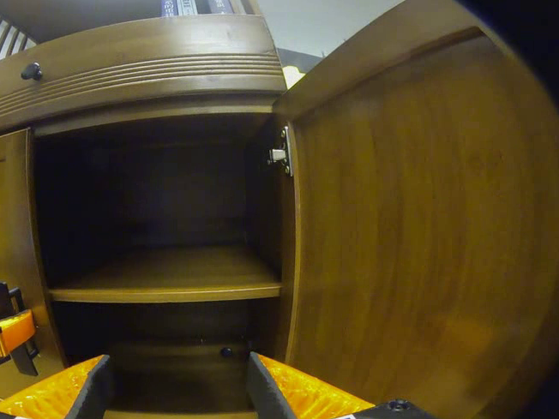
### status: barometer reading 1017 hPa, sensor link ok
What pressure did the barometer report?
The barometer reported 1017 hPa.

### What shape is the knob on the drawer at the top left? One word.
Round

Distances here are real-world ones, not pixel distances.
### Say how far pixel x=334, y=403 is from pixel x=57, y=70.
40.3 centimeters or so.

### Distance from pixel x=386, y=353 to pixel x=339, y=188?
roughly 13.2 centimeters

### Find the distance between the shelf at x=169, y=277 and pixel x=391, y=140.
It's about 31.5 centimeters.

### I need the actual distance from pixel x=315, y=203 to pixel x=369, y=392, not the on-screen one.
Best guess: 17.5 centimeters.

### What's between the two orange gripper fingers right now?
Nothing, they're empty

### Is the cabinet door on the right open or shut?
Wide open

